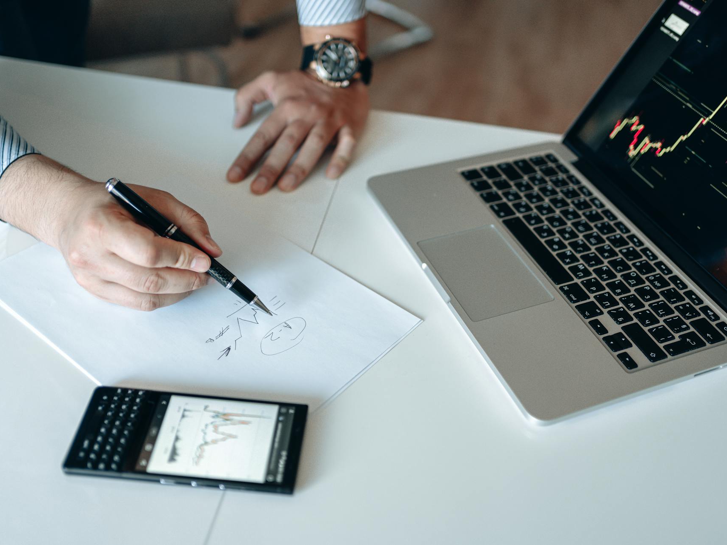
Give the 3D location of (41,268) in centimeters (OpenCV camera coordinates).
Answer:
(-36, 0, 64)

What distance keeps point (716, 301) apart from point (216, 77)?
215 centimetres

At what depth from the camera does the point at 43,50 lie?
1.25 m

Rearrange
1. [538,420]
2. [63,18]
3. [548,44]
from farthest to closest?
[548,44] → [63,18] → [538,420]

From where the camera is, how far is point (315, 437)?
520mm

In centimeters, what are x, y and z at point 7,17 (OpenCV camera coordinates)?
(-65, -47, 105)

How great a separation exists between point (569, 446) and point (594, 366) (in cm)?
9

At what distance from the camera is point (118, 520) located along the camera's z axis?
17.8 inches

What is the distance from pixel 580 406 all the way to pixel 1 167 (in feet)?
2.29

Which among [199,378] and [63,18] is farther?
[63,18]

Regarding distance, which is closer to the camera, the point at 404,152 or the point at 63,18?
the point at 404,152

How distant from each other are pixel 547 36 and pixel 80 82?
2626 millimetres

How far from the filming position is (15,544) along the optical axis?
17.2 inches

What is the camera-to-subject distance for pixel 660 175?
729 millimetres

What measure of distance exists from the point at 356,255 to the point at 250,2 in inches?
105

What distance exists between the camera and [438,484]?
496 millimetres

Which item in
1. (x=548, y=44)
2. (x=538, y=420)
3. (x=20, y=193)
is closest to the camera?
(x=538, y=420)

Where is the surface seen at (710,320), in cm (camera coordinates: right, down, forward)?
(38, 5, 62)

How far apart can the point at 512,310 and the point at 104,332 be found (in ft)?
1.41

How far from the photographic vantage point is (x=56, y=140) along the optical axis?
0.81 metres

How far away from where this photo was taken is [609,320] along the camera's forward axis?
612mm

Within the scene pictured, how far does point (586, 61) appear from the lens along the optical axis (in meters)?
2.76

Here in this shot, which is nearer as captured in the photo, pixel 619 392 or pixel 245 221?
pixel 619 392
